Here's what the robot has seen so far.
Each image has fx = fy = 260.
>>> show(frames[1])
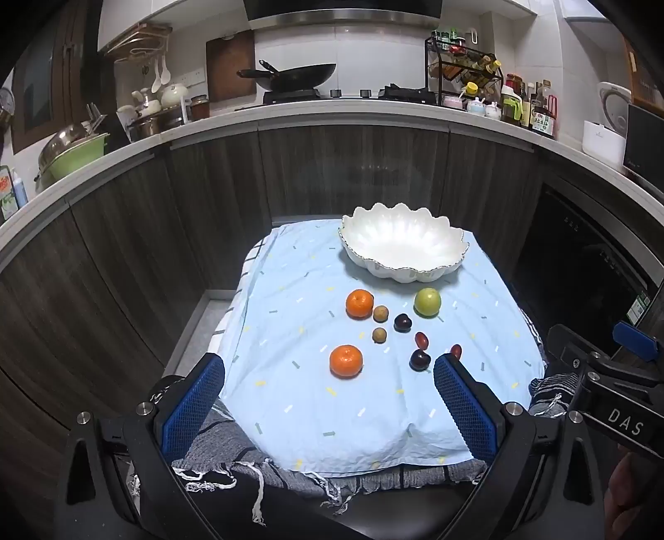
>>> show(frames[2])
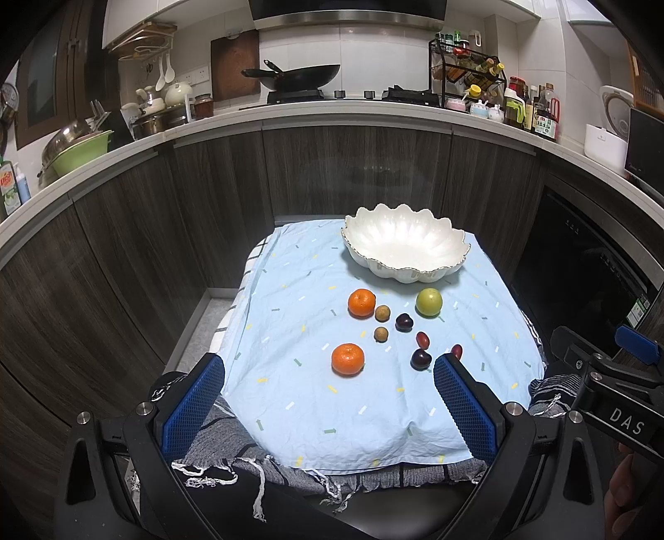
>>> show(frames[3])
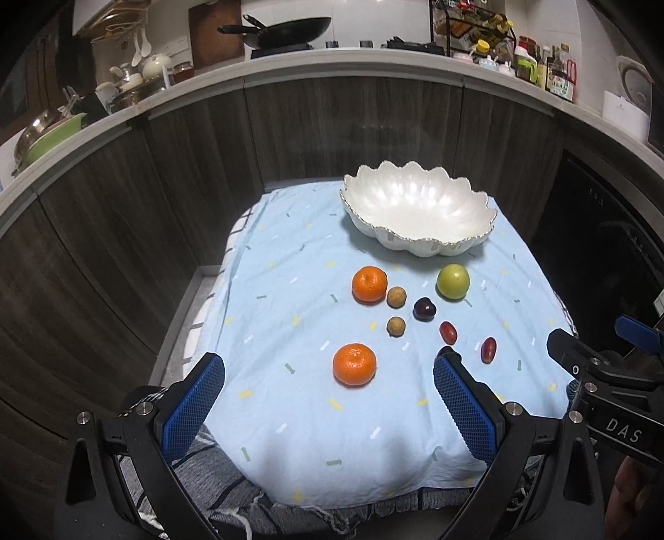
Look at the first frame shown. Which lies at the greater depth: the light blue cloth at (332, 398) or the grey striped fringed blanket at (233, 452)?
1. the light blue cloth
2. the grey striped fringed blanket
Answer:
1.
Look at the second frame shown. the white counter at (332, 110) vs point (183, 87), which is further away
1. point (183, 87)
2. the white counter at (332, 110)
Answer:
1.
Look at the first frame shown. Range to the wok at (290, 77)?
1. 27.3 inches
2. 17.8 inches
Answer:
1.
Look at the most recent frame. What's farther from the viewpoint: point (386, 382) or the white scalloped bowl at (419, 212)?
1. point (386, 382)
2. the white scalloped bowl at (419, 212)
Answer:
2.
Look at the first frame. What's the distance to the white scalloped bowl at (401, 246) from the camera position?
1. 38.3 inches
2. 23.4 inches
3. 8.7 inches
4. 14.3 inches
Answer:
2.
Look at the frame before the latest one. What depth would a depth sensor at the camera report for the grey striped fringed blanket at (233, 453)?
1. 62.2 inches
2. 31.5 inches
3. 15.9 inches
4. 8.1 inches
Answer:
4.
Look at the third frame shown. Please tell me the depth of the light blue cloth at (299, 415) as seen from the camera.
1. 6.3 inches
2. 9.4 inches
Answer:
2.
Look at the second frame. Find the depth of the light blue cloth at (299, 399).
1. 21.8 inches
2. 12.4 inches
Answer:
2.
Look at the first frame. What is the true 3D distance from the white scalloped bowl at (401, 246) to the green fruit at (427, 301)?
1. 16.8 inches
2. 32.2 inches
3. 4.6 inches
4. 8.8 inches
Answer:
4.
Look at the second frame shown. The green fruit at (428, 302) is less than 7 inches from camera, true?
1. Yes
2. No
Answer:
2.
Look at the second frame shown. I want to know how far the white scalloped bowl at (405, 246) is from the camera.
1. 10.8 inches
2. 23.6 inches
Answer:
2.
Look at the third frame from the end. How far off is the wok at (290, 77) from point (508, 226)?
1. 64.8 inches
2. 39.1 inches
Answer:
2.
